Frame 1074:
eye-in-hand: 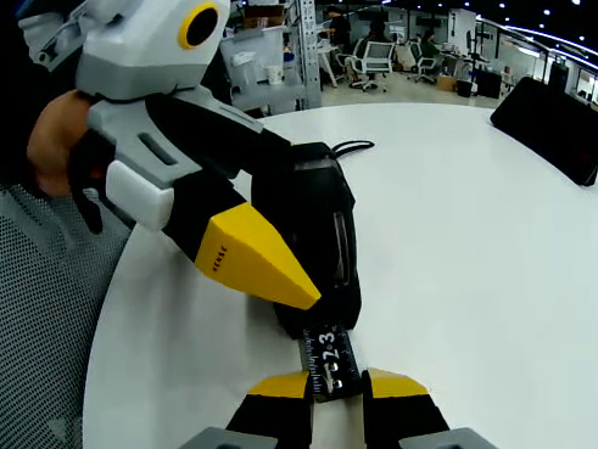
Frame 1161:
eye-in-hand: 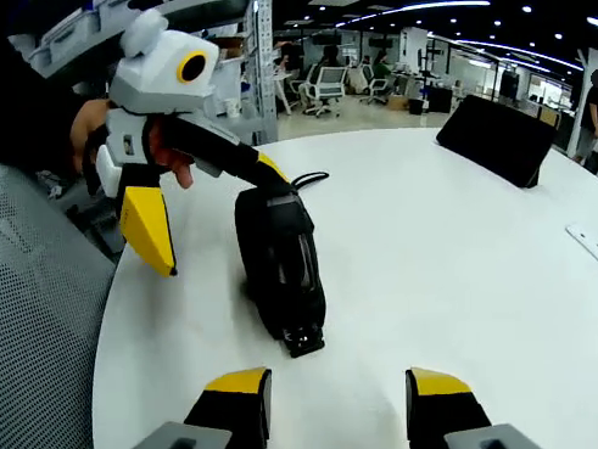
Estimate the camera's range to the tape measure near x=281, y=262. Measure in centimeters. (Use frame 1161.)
14.8

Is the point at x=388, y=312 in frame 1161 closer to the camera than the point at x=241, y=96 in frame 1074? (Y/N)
Y.

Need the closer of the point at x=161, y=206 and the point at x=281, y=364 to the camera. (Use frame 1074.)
point at x=161, y=206

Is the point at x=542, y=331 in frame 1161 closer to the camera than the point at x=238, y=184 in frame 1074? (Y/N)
Y.

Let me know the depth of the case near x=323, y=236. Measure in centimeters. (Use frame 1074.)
10.8

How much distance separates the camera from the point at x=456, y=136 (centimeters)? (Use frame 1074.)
32.2

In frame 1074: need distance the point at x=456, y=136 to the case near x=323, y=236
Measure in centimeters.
33.9

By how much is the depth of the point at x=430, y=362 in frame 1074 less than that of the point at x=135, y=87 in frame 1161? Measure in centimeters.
2.6

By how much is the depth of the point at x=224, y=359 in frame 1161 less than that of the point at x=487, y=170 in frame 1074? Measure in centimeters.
8.9

